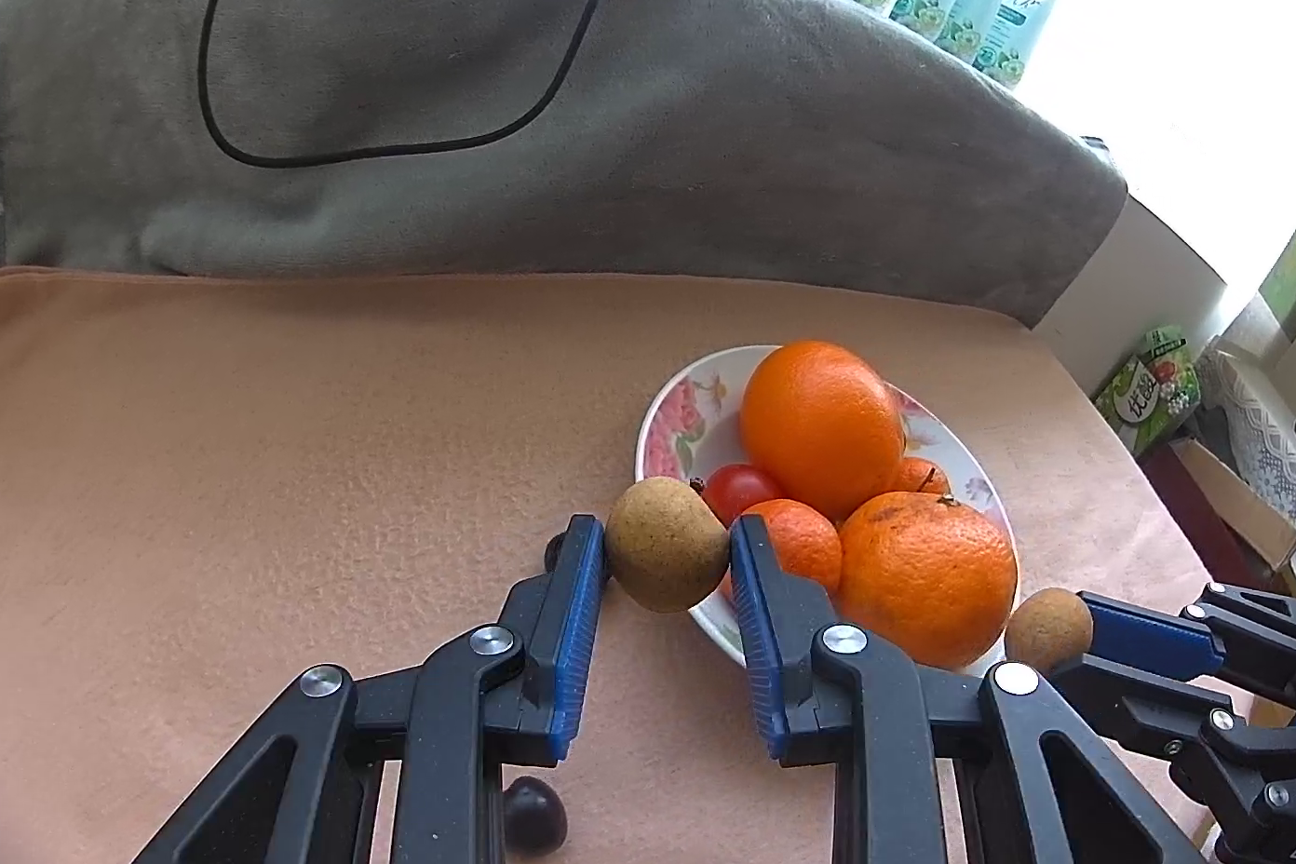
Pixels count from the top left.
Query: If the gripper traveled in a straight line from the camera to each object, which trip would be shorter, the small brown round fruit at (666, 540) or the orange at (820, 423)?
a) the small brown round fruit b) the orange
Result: a
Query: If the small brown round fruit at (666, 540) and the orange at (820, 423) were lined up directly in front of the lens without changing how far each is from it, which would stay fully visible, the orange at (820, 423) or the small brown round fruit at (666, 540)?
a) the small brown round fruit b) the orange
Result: a
